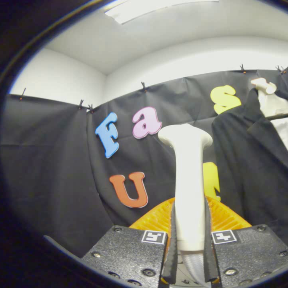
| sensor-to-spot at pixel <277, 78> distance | 19 inches |
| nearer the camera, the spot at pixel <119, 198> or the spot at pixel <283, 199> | the spot at pixel <283, 199> |
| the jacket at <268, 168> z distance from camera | 7 inches |
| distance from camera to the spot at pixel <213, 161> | 25 inches |
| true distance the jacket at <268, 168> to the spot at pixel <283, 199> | 4 inches |
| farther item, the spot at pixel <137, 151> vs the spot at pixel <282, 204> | the spot at pixel <137, 151> |
